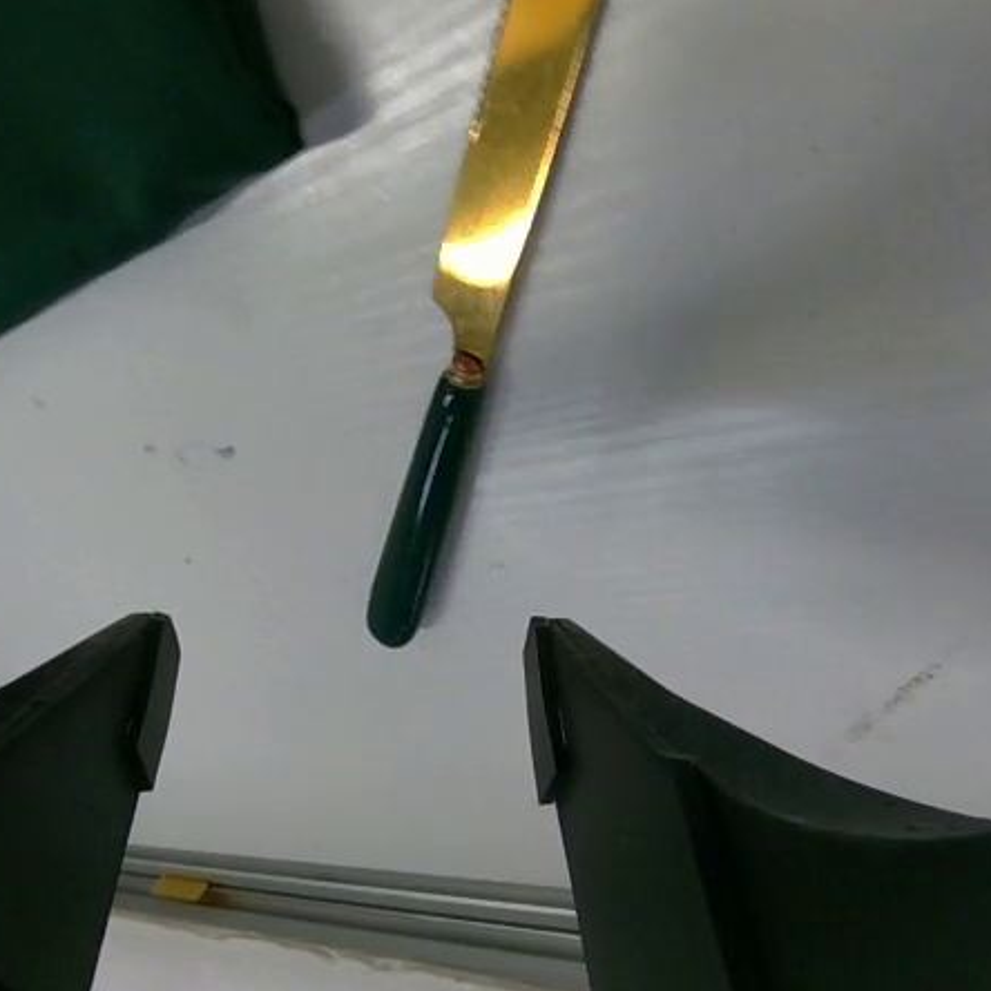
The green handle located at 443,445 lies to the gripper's right.
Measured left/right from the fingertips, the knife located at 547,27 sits 1.3 inches right.
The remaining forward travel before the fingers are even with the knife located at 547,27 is 2.8 inches.
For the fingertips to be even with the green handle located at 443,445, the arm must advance 2.1 inches.
